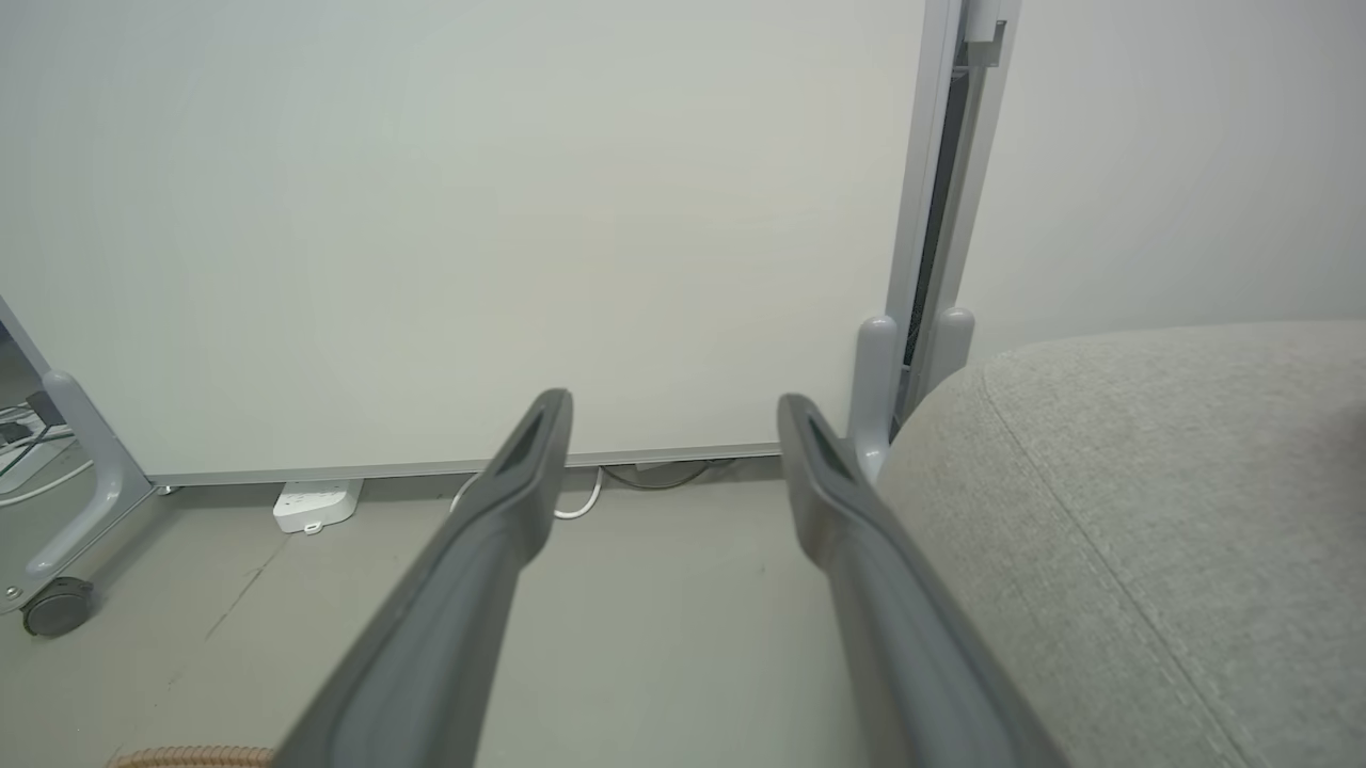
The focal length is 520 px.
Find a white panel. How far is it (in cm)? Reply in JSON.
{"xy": [428, 214], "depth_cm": 49.0}
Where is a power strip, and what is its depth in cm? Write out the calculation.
Location: (316, 504)
Edges: (273, 509), (355, 505)
Apparent size = √((355 - 273)² + (509 - 505)²) = 82 px
Physical size ≈ 10.3 cm
Depth = focal length × physical size / apparent size = 520 × 10.3 / 82 = 65.3 cm
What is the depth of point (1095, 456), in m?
0.211
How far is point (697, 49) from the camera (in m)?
0.420
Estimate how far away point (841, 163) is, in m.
0.469
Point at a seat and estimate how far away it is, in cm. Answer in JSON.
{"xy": [1175, 512], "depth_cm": 17.7}
